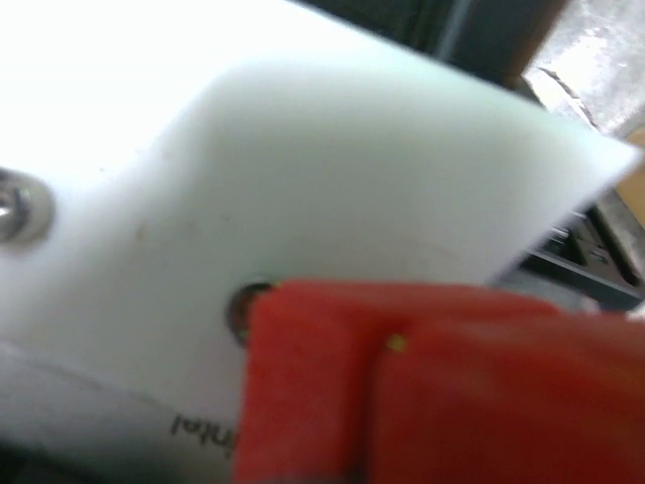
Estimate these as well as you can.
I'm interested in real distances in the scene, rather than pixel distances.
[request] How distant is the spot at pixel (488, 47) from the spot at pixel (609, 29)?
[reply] Somewhere around 0.156 m.
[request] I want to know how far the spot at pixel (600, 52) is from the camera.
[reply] Close to 0.187 m.
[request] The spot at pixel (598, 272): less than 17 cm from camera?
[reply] yes
